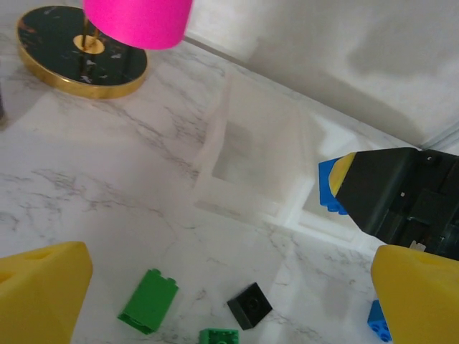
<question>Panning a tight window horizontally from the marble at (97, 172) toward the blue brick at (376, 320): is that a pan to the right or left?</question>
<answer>right</answer>
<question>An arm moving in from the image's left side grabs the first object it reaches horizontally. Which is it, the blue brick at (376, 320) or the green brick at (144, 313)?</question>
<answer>the green brick</answer>
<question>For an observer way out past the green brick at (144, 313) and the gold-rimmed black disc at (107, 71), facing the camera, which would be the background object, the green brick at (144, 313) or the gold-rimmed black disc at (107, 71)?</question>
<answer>the green brick</answer>
